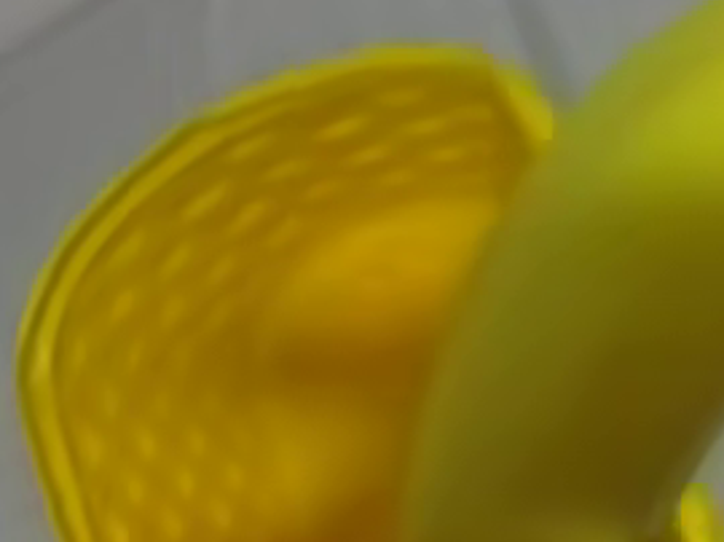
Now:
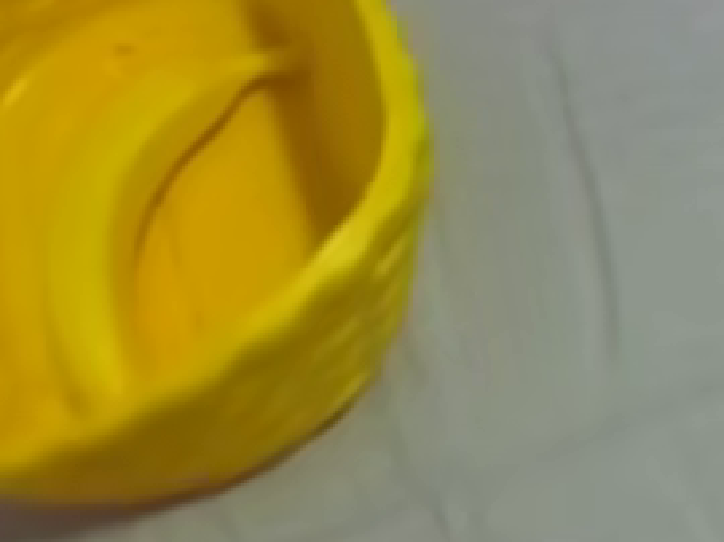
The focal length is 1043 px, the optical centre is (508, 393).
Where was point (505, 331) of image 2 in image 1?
out of view
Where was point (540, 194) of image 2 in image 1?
out of view
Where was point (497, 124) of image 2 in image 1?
out of view
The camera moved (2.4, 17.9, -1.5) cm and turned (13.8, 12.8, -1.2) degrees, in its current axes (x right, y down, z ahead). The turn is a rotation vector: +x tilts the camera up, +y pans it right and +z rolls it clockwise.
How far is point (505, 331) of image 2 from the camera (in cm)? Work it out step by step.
Match in image 1: out of view, so can't triangulate
Estimated depth: about 34.6 cm
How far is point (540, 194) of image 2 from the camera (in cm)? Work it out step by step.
Match in image 1: out of view, so can't triangulate
Estimated depth: about 36.2 cm
